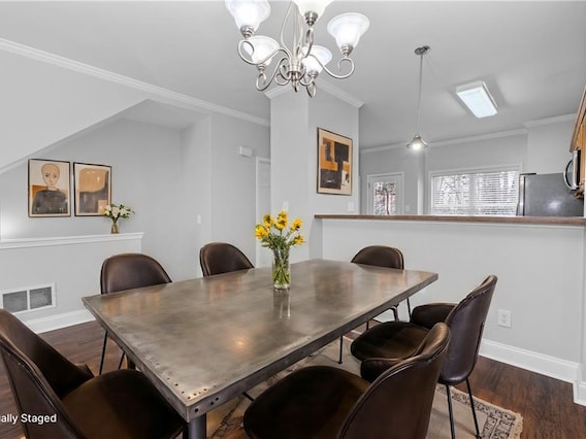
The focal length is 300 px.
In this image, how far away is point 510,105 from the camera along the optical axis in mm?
4100

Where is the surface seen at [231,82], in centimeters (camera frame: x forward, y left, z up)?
(338, 69, 154)

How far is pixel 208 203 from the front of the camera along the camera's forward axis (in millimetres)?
4160

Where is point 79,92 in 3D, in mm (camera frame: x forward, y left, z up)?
(2977, 2122, 1269)

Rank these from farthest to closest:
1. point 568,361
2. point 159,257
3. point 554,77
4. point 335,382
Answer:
point 159,257 > point 554,77 > point 568,361 > point 335,382

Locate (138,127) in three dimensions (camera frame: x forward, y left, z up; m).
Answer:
(4.31, 2.22, 1.33)

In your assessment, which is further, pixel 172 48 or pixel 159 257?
pixel 159 257

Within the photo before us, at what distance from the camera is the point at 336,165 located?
12.1ft

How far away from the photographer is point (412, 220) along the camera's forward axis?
2.76 metres

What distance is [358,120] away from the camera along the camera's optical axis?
4.47m

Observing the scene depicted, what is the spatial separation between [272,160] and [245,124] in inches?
48.6

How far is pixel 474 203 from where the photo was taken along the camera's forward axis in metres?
5.72

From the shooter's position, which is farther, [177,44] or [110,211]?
[110,211]

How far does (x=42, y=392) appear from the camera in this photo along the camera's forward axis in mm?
743

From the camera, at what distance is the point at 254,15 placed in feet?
4.85

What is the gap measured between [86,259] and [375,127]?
459 cm

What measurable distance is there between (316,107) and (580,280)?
2.72 meters

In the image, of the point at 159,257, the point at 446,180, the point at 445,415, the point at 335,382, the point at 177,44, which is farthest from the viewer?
the point at 446,180

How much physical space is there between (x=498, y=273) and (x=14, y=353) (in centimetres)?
281

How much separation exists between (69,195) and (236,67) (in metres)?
2.59

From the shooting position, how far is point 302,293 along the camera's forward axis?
1548 millimetres

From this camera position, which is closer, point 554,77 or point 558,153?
point 554,77

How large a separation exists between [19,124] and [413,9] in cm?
341
